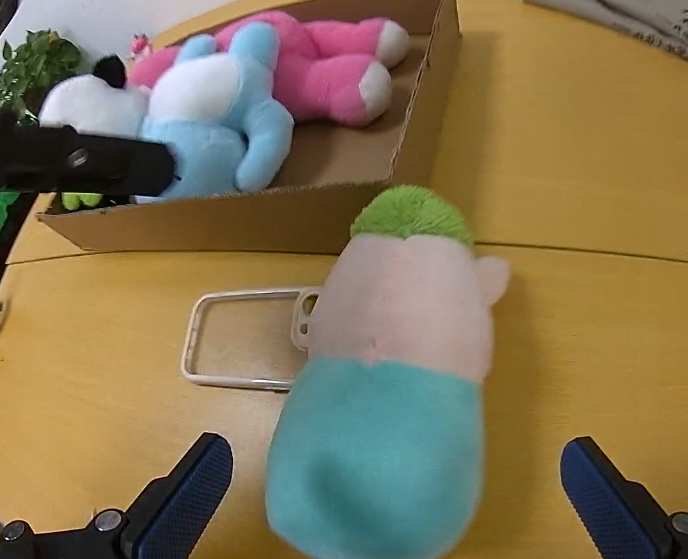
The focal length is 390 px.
Q1. What's the 3D distance the spot at pixel (x=287, y=85) to the spot at pixel (x=424, y=343) (millimetres)?
A1. About 291 mm

Q2. What's the 3D distance the spot at pixel (x=507, y=513) to the spot at pixel (x=244, y=178) (millimetres)?
A2. About 307 mm

Q3. At what distance from the camera does the spot at pixel (x=244, y=178) appear (millimetres)?
A3. About 311 mm

